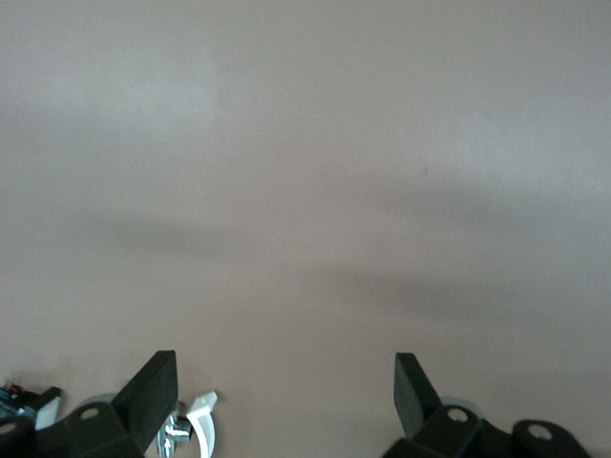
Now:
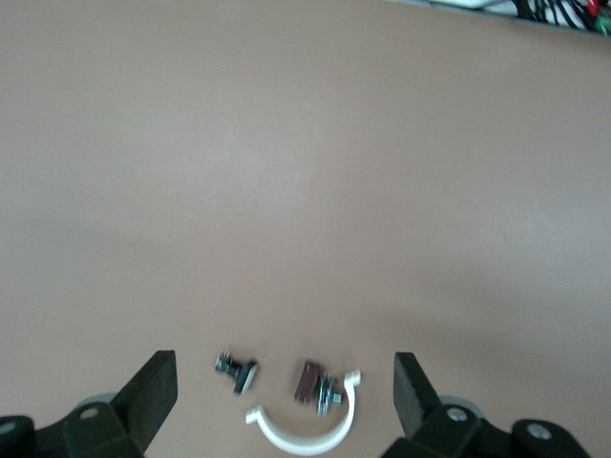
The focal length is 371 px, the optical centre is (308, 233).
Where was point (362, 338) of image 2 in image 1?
[212, 343]
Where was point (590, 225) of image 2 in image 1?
[567, 141]
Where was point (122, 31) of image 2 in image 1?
out of view
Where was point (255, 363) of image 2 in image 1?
[53, 392]
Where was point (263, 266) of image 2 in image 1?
[33, 244]
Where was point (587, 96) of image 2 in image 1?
out of view
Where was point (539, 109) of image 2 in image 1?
out of view
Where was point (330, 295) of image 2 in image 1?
[153, 282]
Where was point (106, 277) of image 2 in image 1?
out of view
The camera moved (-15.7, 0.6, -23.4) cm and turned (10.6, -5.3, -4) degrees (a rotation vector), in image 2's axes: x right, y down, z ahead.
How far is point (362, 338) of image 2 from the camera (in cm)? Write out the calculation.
Match in image 1: (212, 343)
Lens distortion: small
Corrected for the turn = (212, 343) rotated by (-10.6, 5.3, 4) degrees = (232, 413)
Disparity in x = 232 - 362 = -130 px
Pixels from centre = 232 - 308 = -76 px
Depth = (focal length * move right - pixels from centre * move ahead) / disparity = (371 * (-15.7) - (-76) * (-23.4)) / (-130) = (-5824.7 - 1778.4) / (-130) = -7603.1 / (-130) = 58.5 cm
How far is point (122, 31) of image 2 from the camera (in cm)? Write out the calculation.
Match in image 1: out of view, so can't triangulate
Depth by eye: about 60.3 cm
